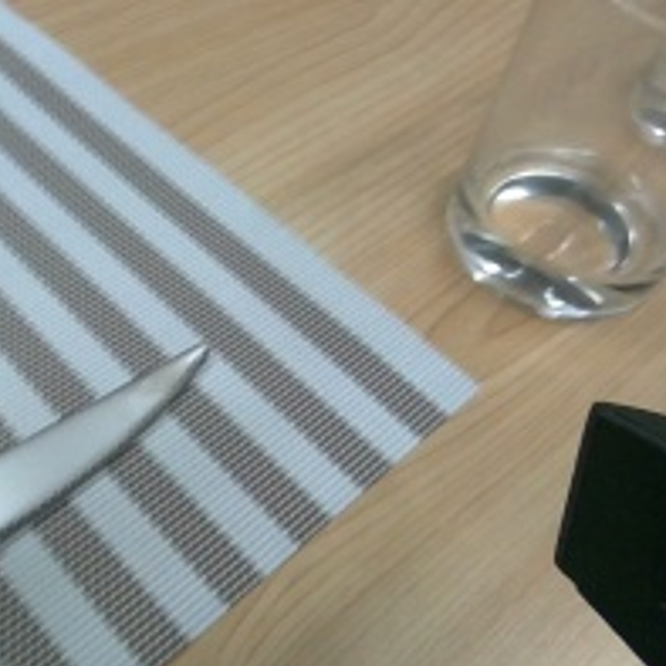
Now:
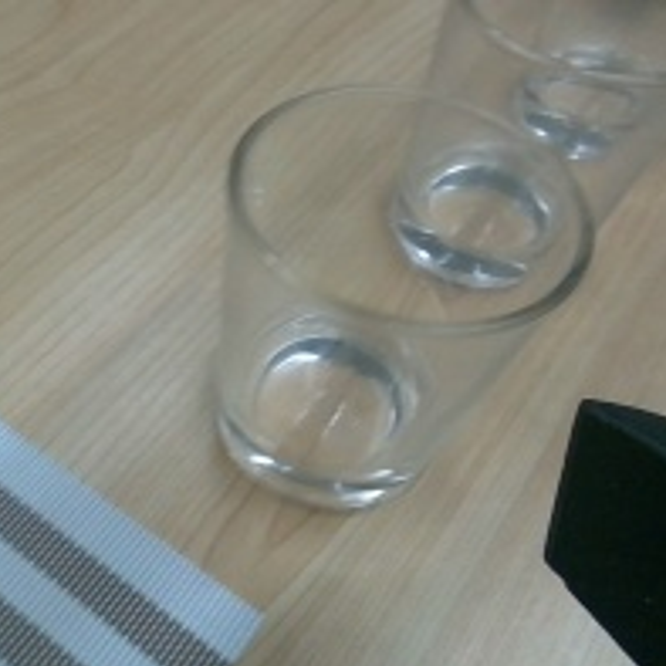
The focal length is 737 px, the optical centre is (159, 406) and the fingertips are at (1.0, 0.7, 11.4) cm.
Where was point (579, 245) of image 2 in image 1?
out of view
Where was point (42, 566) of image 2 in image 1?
[278, 310]
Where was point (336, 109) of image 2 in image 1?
out of view
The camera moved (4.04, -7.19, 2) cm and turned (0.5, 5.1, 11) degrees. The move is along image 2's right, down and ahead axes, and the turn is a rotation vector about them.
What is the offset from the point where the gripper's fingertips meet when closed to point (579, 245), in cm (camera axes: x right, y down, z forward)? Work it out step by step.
Same point in image 1: out of view, so can't triangulate
Depth: about 14.2 cm
Right of the camera = (x - centre x) * depth / focal length = (579 - 159) * 14.2 / 737 = 8.1 cm
Down from the camera = (y - centre y) * depth / focal length = (245 - 406) * 14.2 / 737 = -3.1 cm
From the fingertips = (right, down, depth) - fingertips = (8.1, -3.1, 14.2) - (1.0, 0.7, 11.4) = (7.1, -3.8, 2.8) cm
Between the fingers? no
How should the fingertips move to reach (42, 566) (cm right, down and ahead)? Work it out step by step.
Same point in image 1: (278, 310)
Lens distortion: small
Corrected for the turn = (278, 310) rotated by (-0.5, -5.1, -11) degrees = (192, 303)
Disparity in y = 303 - 566 = -263 px
Pixels from centre = 303 - 406 = -103 px
Depth = (focal length * move down - pixels from centre * move ahead) / disparity = (737 * (-7.19) - (-103) * 2) / (-263) = (-5299.03 - (-206)) / (-263) = -5093.03 / (-263) = 19.4 cm
Right of the camera = (x - centre x) * depth / focal length = (42 - 159) * 19.4 / 737 = -3.1 cm
Down from the camera = (y - centre y) * depth / focal length = (566 - 406) * 19.4 / 737 = 4.2 cm
From the fingertips = (right, down, depth) - fingertips = (-3.1, 4.2, 19.4) - (1.0, 0.7, 11.4) = (-4.1, 3.5, 8.0) cm
Between the fingers? no
